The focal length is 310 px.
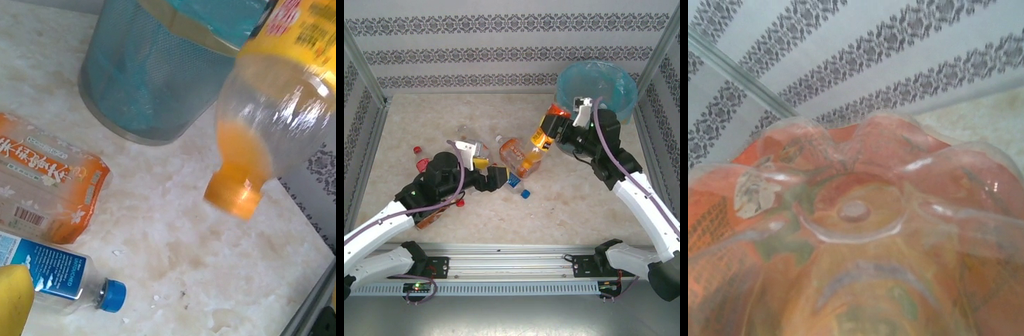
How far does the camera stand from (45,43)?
531 millimetres

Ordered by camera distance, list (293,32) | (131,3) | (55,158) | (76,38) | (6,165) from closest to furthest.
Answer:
(293,32) < (6,165) < (55,158) < (131,3) < (76,38)

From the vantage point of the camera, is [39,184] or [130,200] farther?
[130,200]

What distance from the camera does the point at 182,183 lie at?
0.509 meters

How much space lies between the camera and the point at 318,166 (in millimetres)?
686

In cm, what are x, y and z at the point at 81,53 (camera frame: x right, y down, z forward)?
(-16.0, -21.0, 56.8)

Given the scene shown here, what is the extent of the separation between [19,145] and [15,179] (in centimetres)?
3.7

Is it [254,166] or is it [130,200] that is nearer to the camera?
[254,166]

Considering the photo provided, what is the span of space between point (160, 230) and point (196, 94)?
8.09 inches

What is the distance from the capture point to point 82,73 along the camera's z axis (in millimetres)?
500

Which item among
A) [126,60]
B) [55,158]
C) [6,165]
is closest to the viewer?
[6,165]

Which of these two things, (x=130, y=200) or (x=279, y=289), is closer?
(x=130, y=200)

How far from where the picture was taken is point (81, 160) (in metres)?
0.332

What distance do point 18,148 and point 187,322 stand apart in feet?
0.918

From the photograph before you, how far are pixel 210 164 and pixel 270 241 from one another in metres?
0.179

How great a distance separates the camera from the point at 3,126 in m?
0.308

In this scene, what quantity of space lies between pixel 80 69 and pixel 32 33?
0.097m

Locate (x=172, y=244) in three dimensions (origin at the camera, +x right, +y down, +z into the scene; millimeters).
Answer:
(6, 107, 428)

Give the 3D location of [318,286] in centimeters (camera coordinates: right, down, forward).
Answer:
(27.7, 21.9, 54.2)

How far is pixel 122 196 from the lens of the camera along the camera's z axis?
432 millimetres

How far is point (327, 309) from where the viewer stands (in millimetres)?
497

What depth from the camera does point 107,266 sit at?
14.26 inches

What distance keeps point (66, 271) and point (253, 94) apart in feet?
0.741
